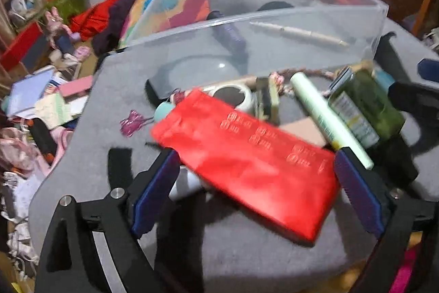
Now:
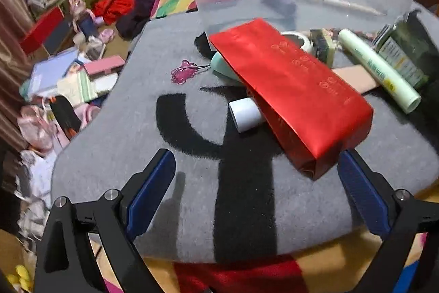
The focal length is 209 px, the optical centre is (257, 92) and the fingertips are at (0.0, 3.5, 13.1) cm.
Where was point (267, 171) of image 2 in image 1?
[197, 243]
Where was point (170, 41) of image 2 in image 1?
[125, 82]
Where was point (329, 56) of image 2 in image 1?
[272, 113]
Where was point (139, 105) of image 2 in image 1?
[94, 156]
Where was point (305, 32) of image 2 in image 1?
[250, 79]
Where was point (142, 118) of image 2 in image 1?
[96, 171]
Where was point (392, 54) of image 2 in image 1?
[346, 110]
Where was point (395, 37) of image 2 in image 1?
[350, 90]
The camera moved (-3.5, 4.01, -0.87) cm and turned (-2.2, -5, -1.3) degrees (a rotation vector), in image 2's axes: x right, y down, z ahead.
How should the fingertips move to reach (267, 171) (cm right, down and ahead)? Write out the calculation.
In image 1: (197, 243)
Lens distortion: too large to triangulate
Estimated depth ≈ 11.7 cm
Right of the camera ≈ 0.6 cm
Down from the camera ≈ 4.6 cm
From the fingertips = (right, down, depth) - fingertips = (0.6, 4.6, 11.7) - (0.0, 3.5, 13.1) = (0.6, 1.1, -1.4) cm
Is that point where the fingertips would close? yes
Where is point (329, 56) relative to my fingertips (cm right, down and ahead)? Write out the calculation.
In image 1: (272, 113)
Lens distortion: small
With the camera's turn undone = (272, 113) rotated by (2.2, 5, 1.3) degrees = (290, 106)
Parallax in y = 106 - 56 = 50 px
Pixels from centre = 106 - 92 = 14 px
Depth = (focal length × move down - pixels from centre × move ahead) / parallax = (209 × 4.01 - 14 × (-0.87)) / 50 = (838.09 - (-12.18)) / 50 = 850.27 / 50 = 17.0 cm
Right of the camera ≈ 6.2 cm
Down from the camera ≈ -3.1 cm
From the fingertips = (right, down, depth) - fingertips = (6.2, -3.1, 17.0) - (0.0, 3.5, 13.1) = (6.2, -6.6, 3.9) cm
Is that point where the fingertips would close? no
